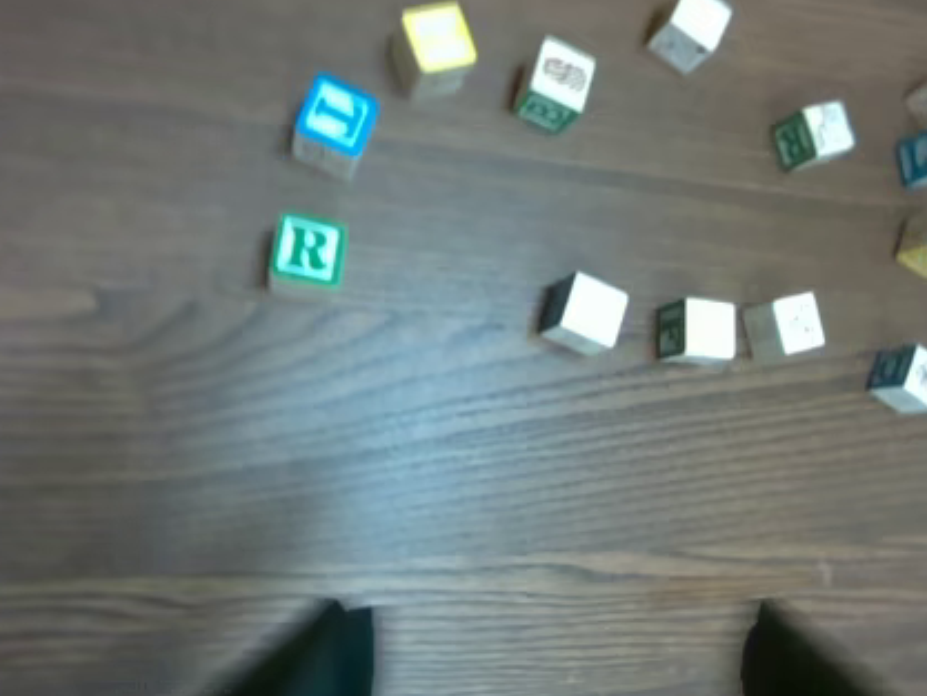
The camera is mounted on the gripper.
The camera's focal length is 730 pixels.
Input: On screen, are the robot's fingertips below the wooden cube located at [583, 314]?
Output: Yes.
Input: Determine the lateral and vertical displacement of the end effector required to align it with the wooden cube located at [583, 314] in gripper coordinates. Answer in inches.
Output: 1.1 inches to the right; 2.2 inches down.
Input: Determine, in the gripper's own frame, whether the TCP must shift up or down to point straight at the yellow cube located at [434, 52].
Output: Up.
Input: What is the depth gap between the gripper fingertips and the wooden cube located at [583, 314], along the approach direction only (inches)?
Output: 10.6 inches.
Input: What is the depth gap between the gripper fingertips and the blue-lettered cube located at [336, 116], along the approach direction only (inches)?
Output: 10.8 inches.
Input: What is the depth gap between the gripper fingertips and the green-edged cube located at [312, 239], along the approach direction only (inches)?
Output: 9.5 inches.
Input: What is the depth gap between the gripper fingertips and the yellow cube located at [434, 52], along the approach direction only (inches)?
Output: 12.2 inches.
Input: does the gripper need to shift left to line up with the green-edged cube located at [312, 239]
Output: Yes.
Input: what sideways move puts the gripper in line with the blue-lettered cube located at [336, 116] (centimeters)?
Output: 8.7 centimeters to the left.
